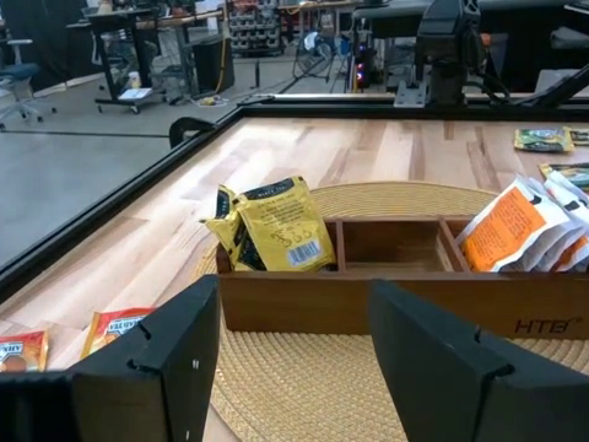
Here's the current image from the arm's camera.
The distance between the lens and the surface at x=209, y=22 is 4.21 meters.
In camera coordinates, the surface at x=228, y=292 has a depth of 0.26 meters.
Along the camera's viewing axis, the surface at x=19, y=37 is 3.64 meters out.
Between the surface at x=145, y=57 and the surface at x=6, y=214, the one that lies farther from the camera is the surface at x=145, y=57.
The surface at x=44, y=65 is at a depth of 3.92 meters.
The camera sees the surface at x=504, y=236 at a depth of 0.26 meters.
